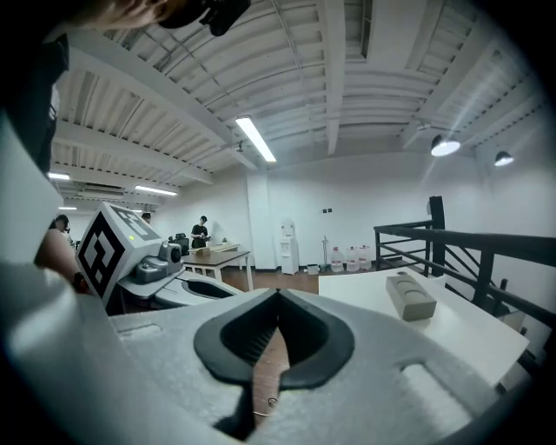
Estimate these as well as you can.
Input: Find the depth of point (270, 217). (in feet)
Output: 10.6 ft from the camera.
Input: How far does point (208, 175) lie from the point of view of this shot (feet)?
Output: 11.7 ft from the camera.
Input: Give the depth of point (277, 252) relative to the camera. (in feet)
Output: Somewhere near 10.5 ft.
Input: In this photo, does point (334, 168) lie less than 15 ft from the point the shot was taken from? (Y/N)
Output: Y
